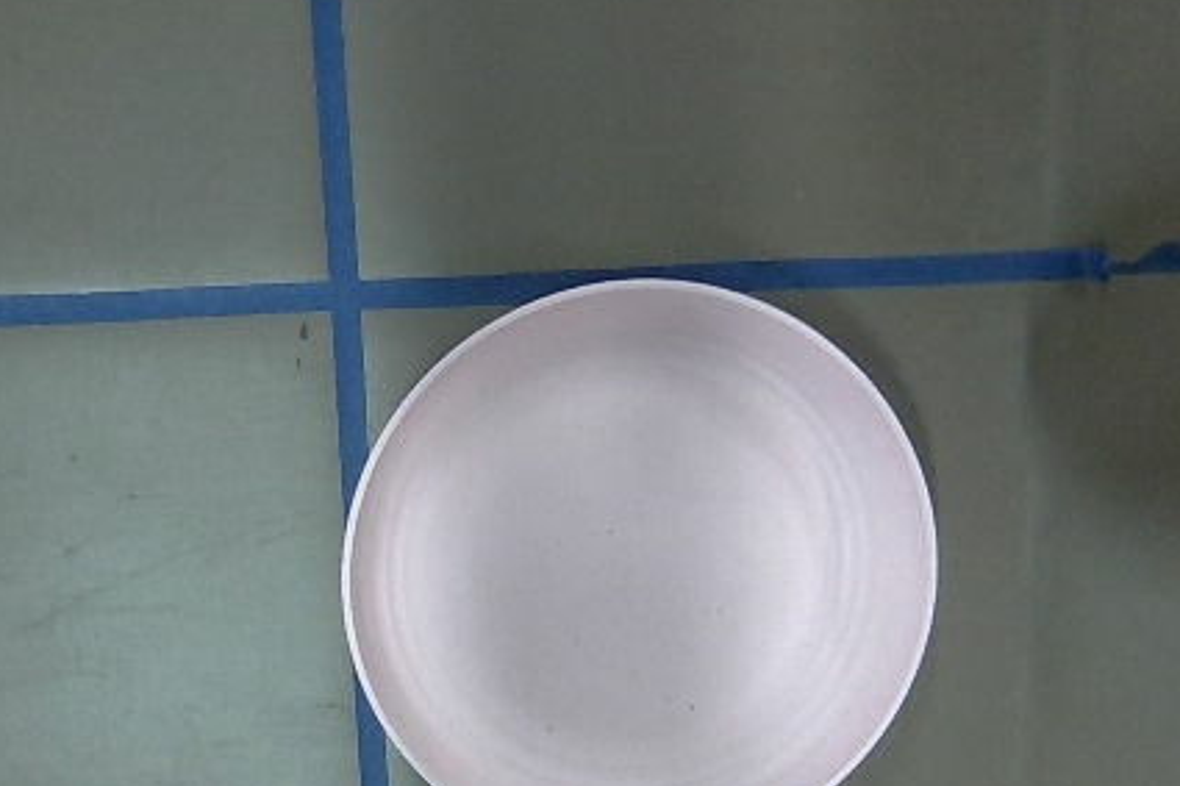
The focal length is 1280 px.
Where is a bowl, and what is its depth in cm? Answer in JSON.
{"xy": [642, 542], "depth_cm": 45.2}
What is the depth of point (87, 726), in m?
0.465
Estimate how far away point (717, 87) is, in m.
0.425
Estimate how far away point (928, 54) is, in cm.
42.4
